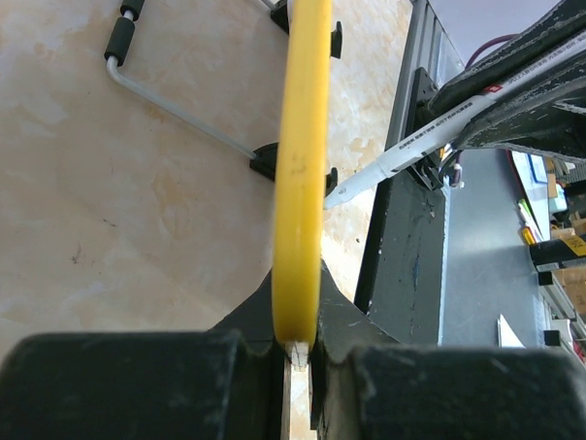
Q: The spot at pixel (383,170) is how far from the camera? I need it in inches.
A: 5.9
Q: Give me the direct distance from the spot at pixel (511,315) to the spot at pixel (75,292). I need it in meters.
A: 0.608
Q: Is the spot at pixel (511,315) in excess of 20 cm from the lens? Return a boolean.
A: True
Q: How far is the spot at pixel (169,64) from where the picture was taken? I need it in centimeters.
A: 23.5
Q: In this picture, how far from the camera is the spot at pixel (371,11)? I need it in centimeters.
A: 48.3
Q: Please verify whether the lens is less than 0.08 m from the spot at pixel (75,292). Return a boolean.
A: False
